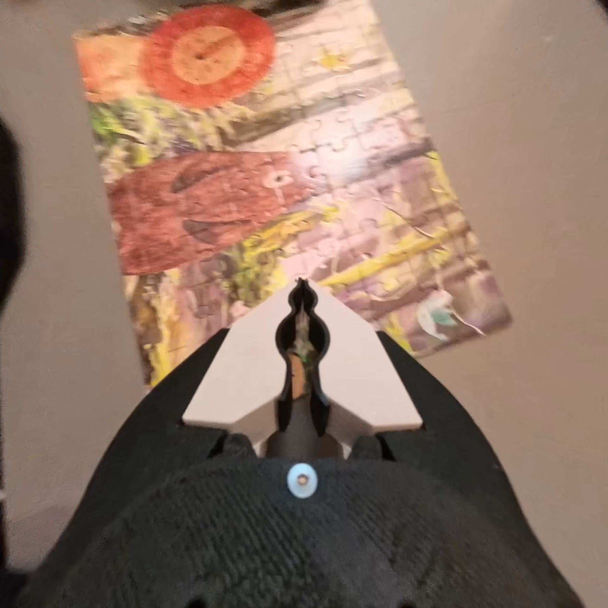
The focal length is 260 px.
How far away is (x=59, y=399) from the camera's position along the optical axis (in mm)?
149

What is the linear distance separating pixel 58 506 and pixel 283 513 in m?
0.176

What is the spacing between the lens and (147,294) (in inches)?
6.25

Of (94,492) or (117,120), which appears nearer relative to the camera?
(94,492)

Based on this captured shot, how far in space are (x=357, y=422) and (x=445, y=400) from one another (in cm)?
2.6

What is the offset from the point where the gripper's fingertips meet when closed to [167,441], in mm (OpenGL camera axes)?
(-32, -47, 93)

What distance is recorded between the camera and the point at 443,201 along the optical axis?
0.165 m

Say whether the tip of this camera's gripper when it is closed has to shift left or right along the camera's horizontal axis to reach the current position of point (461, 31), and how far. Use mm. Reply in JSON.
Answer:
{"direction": "right", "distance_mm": 116}

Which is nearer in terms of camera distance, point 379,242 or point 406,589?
point 406,589

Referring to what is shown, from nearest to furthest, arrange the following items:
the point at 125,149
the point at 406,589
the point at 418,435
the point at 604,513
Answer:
the point at 406,589 → the point at 418,435 → the point at 604,513 → the point at 125,149

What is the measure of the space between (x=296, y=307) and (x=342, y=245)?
59 millimetres

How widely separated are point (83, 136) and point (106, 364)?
0.161 metres

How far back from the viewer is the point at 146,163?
0.175 meters

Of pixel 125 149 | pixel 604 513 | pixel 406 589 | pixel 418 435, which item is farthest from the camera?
pixel 125 149

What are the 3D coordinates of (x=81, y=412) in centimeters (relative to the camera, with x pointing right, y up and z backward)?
(-12.9, -6.3, -14.7)

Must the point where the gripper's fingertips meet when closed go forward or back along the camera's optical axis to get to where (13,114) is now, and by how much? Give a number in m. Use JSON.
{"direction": "forward", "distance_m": 0.031}

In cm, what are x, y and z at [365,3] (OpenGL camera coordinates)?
(4.7, 22.8, -19.3)

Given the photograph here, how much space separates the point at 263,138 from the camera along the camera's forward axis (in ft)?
0.577

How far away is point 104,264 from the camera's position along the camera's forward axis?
0.534 feet

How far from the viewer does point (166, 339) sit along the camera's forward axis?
154 millimetres

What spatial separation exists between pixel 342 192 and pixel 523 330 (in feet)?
0.454

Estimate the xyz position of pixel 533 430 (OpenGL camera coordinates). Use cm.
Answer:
(12.8, -7.1, -14.2)

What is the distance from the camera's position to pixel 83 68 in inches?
7.45

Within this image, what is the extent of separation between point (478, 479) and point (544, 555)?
0.49 inches

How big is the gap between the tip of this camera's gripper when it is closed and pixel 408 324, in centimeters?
6.8

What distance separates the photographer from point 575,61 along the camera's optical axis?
180 millimetres
